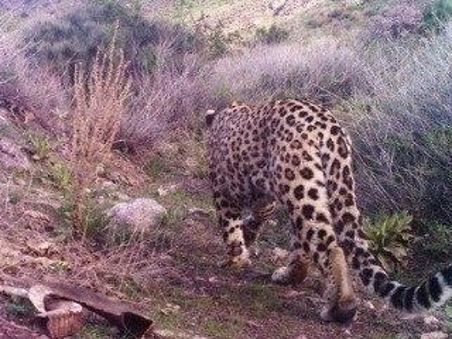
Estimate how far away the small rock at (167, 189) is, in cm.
398.8
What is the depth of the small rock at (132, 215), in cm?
358.4
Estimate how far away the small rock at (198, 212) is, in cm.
418.8
